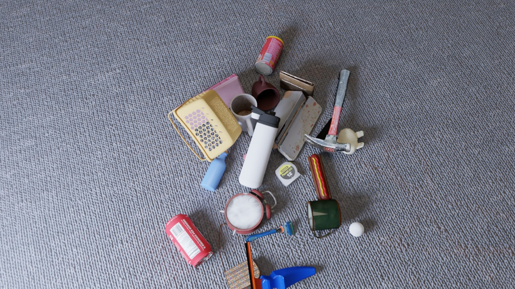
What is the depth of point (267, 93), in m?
1.156
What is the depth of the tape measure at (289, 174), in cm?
112.1
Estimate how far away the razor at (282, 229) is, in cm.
105.1
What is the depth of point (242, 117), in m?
1.118
